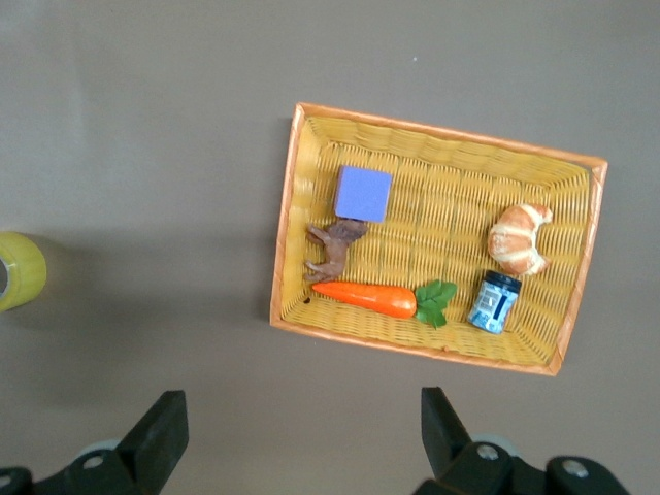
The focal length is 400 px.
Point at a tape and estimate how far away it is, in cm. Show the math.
Location: (24, 277)
Endpoints: (23, 235), (23, 303)
Size in pixels = 303 - 235 = 68 px
Real size ~ 9.4 cm
Distance from the camera = focal length * real size / size in pixels = 400 * 9.4 / 68 = 55.3 cm
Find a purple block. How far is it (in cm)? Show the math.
Location: (363, 190)
Endpoints: (337, 190), (387, 198)
Size in pixels = sqrt((387 - 337)**2 + (198 - 190)**2) = 51 px
Real size ~ 6.2 cm
Distance from the camera = focal length * real size / size in pixels = 400 * 6.2 / 51 = 48.6 cm
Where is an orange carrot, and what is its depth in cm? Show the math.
Location: (388, 299)
Endpoints: (318, 292), (416, 304)
Size in pixels = sqrt((416 - 318)**2 + (304 - 292)**2) = 99 px
Real size ~ 13.4 cm
Distance from the camera = focal length * real size / size in pixels = 400 * 13.4 / 99 = 54.1 cm
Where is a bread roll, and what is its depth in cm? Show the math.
Location: (512, 237)
Endpoints: (517, 275), (521, 205)
Size in pixels = sqrt((521 - 517)**2 + (275 - 205)**2) = 70 px
Real size ~ 9.2 cm
Distance from the camera = focal length * real size / size in pixels = 400 * 9.2 / 70 = 52.6 cm
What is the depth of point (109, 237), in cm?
56.2
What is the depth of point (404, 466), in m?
0.605
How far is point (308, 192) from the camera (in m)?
0.531
